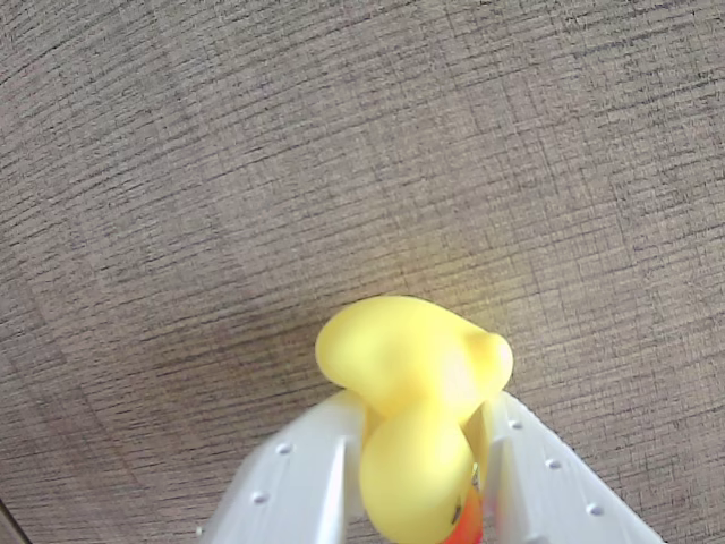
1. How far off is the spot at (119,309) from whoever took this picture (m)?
~0.110 meters
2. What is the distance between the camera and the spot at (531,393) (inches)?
~4.3 inches
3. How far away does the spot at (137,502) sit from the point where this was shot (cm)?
~13.3 centimeters
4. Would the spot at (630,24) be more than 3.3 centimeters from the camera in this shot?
yep
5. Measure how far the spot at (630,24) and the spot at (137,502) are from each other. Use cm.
~14.8 centimeters
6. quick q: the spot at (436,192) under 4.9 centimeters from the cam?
nope
